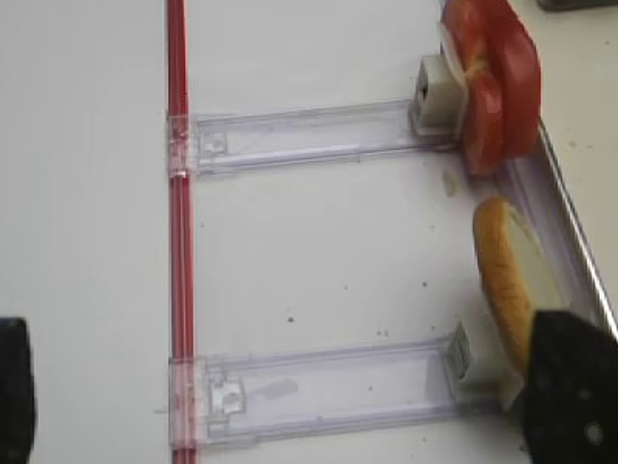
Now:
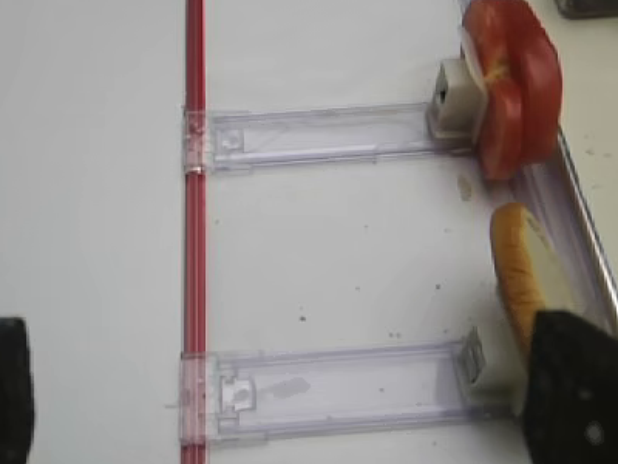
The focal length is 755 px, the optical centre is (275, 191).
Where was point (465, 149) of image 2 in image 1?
[449, 145]
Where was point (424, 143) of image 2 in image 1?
[407, 140]
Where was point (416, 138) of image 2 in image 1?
[399, 136]
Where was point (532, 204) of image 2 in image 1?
[516, 198]
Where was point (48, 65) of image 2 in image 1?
[29, 73]
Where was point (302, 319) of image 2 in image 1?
[290, 320]
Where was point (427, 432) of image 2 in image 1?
[417, 429]
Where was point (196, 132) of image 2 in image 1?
[180, 136]
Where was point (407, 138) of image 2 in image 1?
[390, 136]
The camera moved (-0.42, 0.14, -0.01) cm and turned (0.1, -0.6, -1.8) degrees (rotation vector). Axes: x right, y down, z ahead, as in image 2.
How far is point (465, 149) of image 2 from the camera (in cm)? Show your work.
Same point in image 1: (449, 145)
Lens distortion: small
Without the rotation = (449, 145) rotated by (-0.1, 0.6, 1.8) degrees = (459, 152)
Shift in x = 459 - 465 = -6 px, too small to triangulate
Estimated depth: about 39.7 cm
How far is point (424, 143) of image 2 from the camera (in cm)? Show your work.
Same point in image 1: (407, 140)
Lens distortion: small
Without the rotation = (407, 140) rotated by (-0.1, 0.6, 1.8) degrees = (417, 146)
Shift in x = 417 - 424 = -7 px, too small to triangulate
Estimated depth: about 40.2 cm
